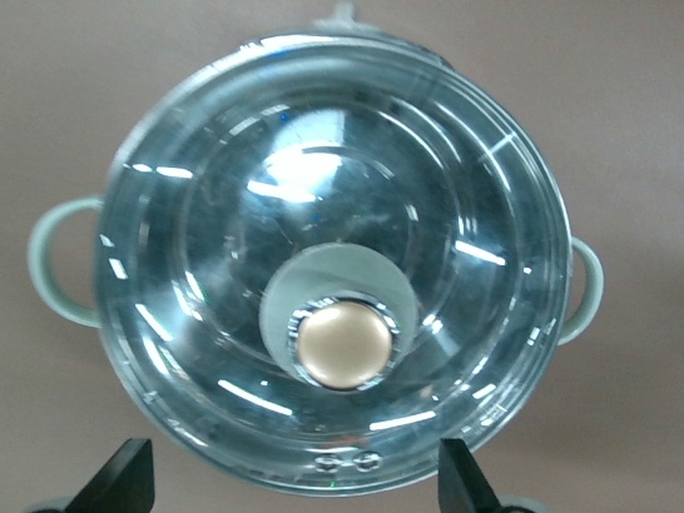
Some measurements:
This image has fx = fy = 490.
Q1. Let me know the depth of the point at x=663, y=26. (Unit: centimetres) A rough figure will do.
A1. around 36 centimetres

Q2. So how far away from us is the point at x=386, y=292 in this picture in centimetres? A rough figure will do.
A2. around 22 centimetres

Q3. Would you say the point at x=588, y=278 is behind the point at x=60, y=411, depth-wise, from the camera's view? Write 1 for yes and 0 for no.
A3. 0

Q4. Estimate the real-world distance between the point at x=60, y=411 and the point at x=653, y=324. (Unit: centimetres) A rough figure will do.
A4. around 52 centimetres

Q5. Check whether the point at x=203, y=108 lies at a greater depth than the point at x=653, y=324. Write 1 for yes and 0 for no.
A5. 0

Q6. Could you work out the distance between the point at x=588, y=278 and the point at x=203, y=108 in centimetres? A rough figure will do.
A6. around 24 centimetres

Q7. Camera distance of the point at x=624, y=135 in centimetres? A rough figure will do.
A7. around 38 centimetres

